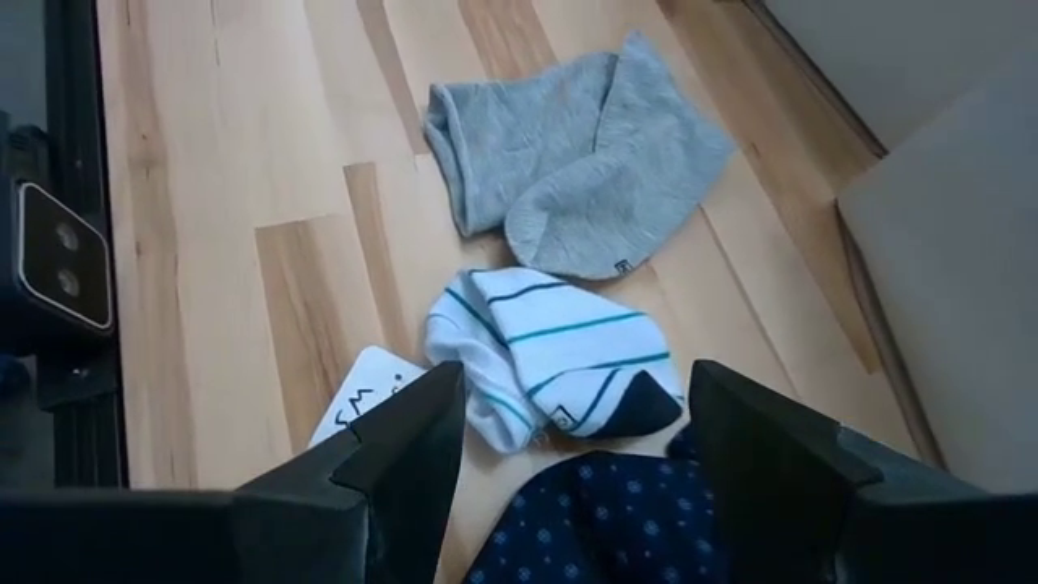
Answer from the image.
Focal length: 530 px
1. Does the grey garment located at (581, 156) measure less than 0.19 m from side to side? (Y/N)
Y
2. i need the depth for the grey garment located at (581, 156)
The grey garment located at (581, 156) lies at roughly 0.270 m from the camera.
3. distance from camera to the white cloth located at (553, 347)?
The z-distance from the camera to the white cloth located at (553, 347) is 0.206 m.
